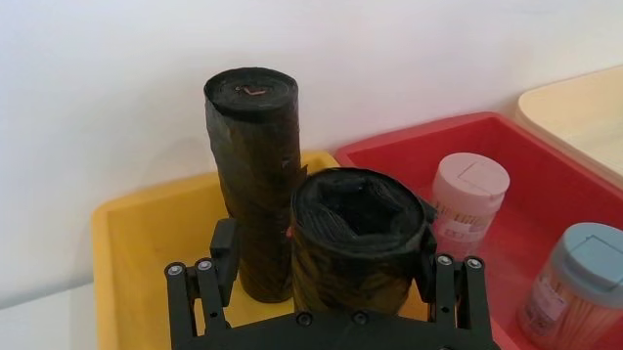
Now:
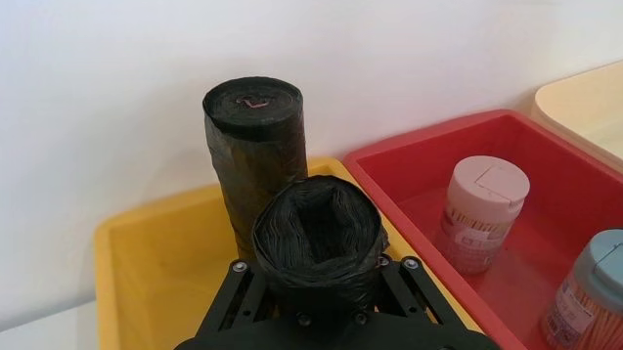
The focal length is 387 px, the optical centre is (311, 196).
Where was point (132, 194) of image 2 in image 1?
[130, 179]
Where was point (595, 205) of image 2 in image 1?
[571, 203]
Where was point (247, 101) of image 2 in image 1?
[246, 89]
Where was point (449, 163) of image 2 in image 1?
[434, 159]
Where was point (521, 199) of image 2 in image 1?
[502, 194]
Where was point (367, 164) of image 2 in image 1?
[357, 158]
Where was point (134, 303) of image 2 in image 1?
[128, 285]
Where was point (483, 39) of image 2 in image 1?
[470, 43]
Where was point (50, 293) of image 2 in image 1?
[44, 276]
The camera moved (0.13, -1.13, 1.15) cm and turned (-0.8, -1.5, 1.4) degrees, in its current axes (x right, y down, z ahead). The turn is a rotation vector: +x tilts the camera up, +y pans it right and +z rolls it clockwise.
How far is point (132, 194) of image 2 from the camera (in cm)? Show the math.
Same point in image 1: (130, 179)
Lens distortion: small
Without the rotation = (130, 179) rotated by (0.8, 1.5, -1.4) degrees = (142, 178)
Parallax in y = 178 − 194 = -16 px
Pixels from centre = 178 − 196 = -18 px
Depth = (focal length × move down − pixels from centre × move ahead) / parallax = (387 × (-1.13) − (-18) × 1.15) / (-16) = (-437.31 − (-20.7)) / (-16) = -416.61 / (-16) = 26.0 cm
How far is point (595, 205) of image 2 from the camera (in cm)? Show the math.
Same point in image 1: (571, 203)
Lens distortion: small
Without the rotation = (571, 203) rotated by (0.8, 1.5, -1.4) degrees = (586, 191)
Parallax in y = 191 − 205 = -14 px
Pixels from centre = 191 − 196 = -5 px
Depth = (focal length × move down − pixels from centre × move ahead) / parallax = (387 × (-1.13) − (-5) × 1.15) / (-14) = (-437.31 − (-5.75)) / (-14) = -431.56 / (-14) = 30.8 cm
